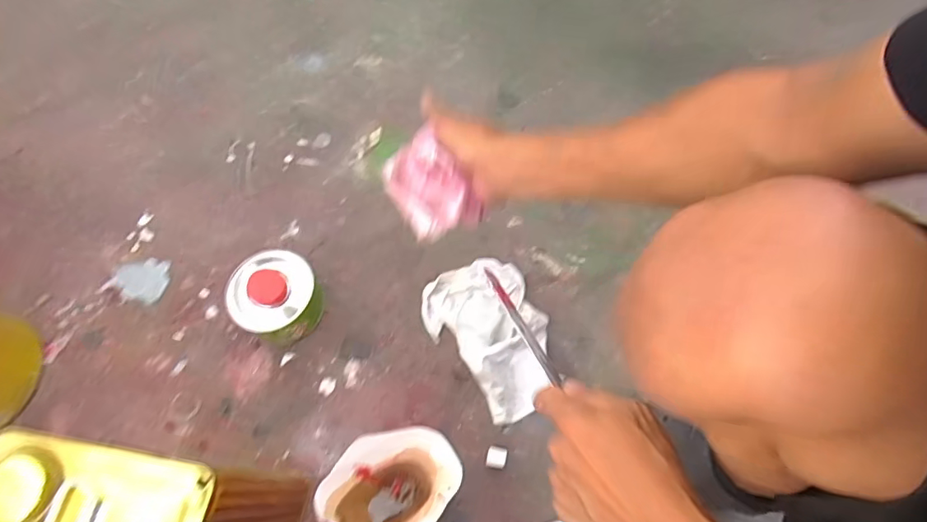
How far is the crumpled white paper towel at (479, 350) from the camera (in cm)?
60.9
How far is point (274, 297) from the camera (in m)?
0.58
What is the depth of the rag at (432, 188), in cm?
51.1
